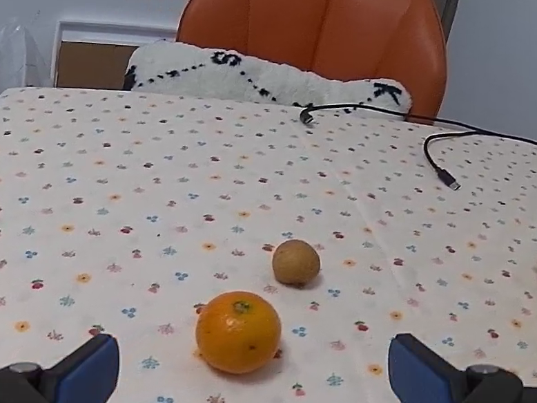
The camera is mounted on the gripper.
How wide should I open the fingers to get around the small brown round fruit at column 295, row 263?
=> 1.1 in
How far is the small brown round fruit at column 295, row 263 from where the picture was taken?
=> 11.4 in
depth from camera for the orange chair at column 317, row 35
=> 35.8 in
